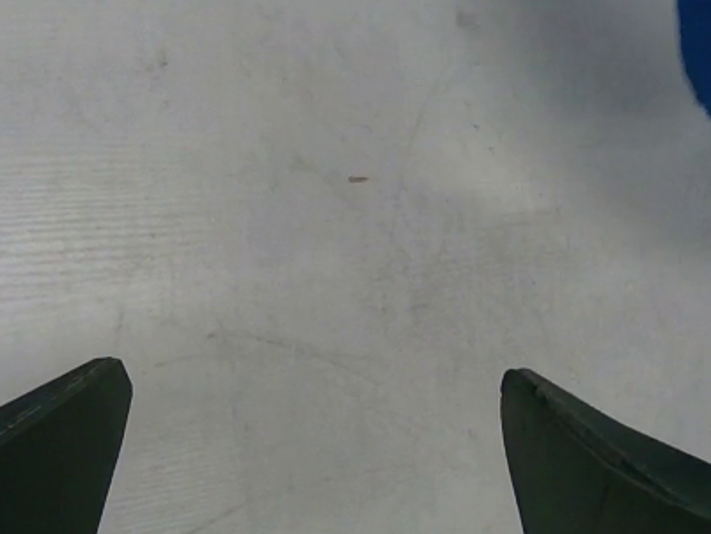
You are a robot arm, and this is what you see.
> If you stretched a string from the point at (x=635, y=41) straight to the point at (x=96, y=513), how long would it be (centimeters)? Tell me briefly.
Roughly 49.5 centimeters.
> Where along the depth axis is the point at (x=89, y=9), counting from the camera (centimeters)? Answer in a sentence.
Its depth is about 35.4 centimeters.
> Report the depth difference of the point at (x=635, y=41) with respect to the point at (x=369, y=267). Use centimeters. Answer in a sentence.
It's 9.5 centimeters farther away.
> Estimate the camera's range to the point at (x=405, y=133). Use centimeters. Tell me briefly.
About 42.5 centimeters from the camera.
